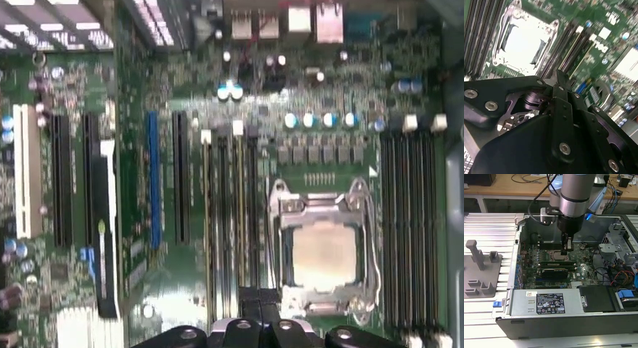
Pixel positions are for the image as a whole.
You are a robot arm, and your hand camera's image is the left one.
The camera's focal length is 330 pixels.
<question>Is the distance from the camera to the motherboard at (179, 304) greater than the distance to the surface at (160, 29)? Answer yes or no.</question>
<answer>Yes</answer>
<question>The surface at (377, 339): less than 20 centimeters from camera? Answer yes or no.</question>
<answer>Yes</answer>
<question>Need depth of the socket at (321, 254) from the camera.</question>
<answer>From the look of it, the socket at (321, 254) is 22.4 centimeters from the camera.</answer>
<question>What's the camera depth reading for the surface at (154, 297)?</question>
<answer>The surface at (154, 297) sits 23.0 centimeters from the camera.</answer>
